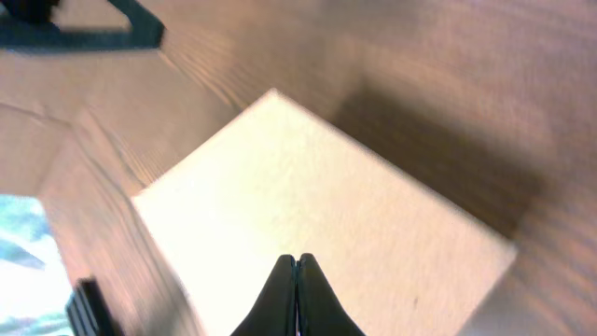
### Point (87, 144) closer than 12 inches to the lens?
no

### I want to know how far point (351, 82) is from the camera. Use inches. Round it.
13 inches

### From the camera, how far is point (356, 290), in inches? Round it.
7 inches

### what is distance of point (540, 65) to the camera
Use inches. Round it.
9 inches

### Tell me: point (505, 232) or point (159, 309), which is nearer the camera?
point (505, 232)

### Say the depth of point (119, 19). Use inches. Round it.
27 inches

